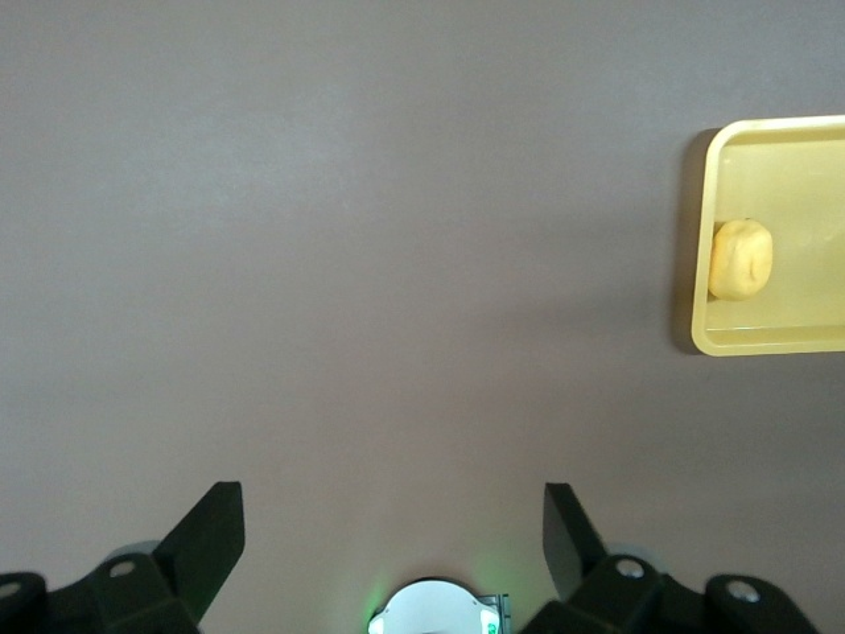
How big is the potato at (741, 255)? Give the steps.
Actual span ≈ 8.9 cm
Edge pixels: (738, 300), (745, 219)
Span in pixels = √((745 - 738)² + (300 - 219)²) = 81 px
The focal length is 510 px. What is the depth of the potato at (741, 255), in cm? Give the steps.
Distance from the camera = focal length · actual span / span in pixels = 510 · 8.9 / 81 = 56.0 cm
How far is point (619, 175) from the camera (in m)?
0.575
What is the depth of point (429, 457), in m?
0.664
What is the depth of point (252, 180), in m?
0.585
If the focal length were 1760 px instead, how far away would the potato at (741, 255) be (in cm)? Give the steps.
Distance from the camera = focal length · actual span / span in pixels = 1760 · 8.9 / 81 = 193.4 cm
